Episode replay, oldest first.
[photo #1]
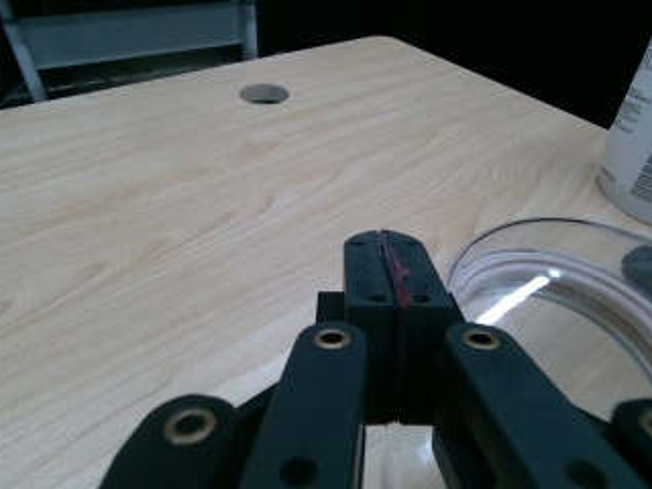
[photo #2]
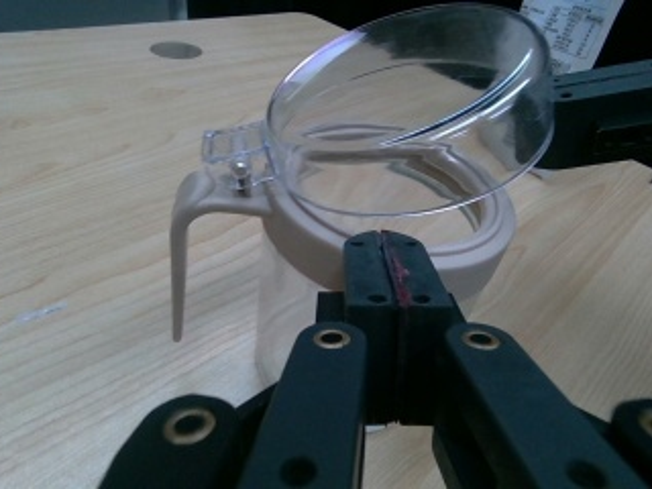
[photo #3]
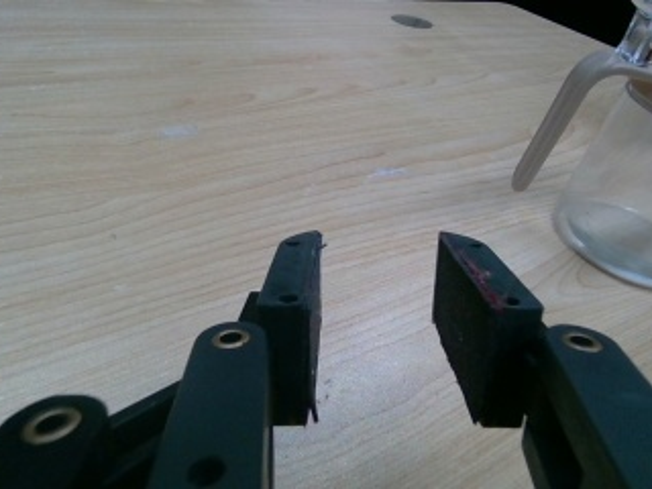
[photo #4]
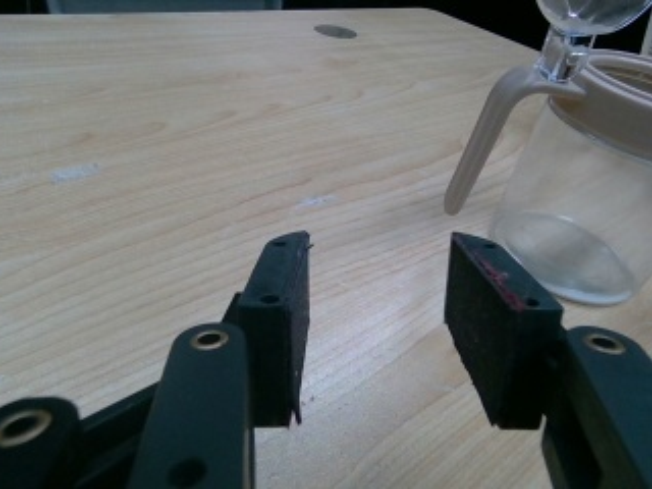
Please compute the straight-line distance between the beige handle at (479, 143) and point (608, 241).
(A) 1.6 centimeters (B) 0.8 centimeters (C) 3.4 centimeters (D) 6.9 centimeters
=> D
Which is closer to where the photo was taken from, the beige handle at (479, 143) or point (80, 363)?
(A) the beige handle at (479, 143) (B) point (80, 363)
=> B
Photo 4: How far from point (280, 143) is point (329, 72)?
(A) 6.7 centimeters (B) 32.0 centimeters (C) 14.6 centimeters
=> C
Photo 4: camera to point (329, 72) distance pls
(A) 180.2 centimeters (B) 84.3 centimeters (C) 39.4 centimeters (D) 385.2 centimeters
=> C
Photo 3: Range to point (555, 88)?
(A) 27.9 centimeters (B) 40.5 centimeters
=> B
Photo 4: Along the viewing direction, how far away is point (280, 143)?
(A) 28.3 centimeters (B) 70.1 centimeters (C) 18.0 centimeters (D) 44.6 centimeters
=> A
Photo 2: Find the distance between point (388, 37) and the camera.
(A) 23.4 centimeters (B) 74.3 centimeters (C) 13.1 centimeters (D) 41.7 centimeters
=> C
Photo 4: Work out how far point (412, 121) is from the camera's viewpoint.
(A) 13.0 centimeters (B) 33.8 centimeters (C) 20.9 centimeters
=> B
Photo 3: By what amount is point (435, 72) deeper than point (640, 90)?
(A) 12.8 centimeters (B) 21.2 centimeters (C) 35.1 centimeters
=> B
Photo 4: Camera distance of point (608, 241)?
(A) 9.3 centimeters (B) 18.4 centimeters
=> B
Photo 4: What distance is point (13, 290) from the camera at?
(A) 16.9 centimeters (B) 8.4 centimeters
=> A
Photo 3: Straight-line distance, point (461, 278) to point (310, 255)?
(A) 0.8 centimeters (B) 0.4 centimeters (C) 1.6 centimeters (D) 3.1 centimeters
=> D
